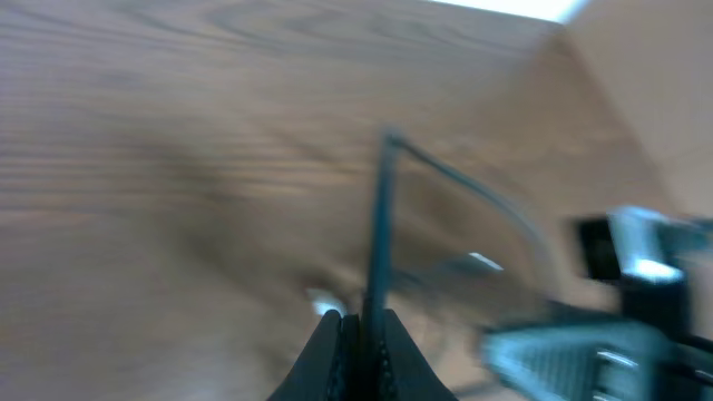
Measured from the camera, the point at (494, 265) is 17.8 inches away.
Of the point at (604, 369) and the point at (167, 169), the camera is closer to the point at (604, 369).
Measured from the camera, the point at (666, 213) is 26.7 inches away.
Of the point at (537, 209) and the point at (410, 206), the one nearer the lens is the point at (410, 206).
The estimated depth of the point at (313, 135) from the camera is 16.7 inches.
